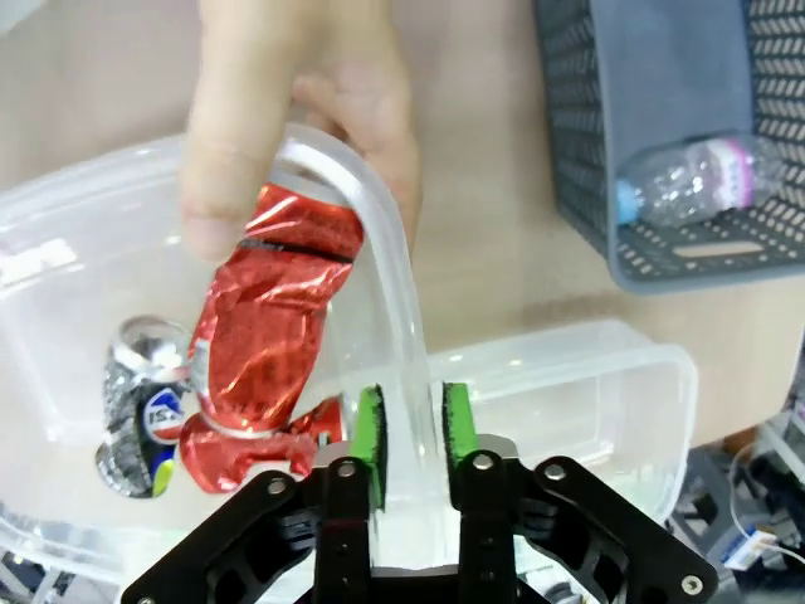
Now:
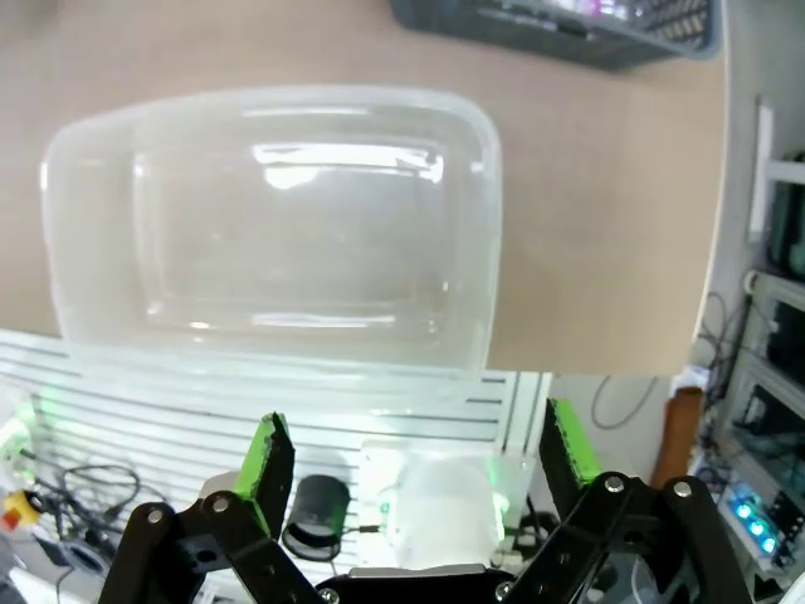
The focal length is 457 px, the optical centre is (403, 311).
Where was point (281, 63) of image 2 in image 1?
[451, 286]
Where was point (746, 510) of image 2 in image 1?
out of view
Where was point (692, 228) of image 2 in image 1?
[790, 314]
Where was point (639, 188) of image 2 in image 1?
[755, 302]
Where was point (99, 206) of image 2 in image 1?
hidden
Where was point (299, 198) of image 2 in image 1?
[494, 397]
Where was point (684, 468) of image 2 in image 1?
hidden
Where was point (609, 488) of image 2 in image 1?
on the gripper
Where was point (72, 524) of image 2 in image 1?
out of view
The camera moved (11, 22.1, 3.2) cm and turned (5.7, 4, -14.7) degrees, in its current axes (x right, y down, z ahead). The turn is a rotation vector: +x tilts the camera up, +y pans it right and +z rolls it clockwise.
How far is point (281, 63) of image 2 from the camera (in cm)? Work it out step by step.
Match in image 1: (451, 286)
Lens distortion: too large to triangulate
Depth ≈ 32.1 cm
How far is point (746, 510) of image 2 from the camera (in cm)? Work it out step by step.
Match in image 1: out of view, so can't triangulate
Depth ≈ 137.6 cm
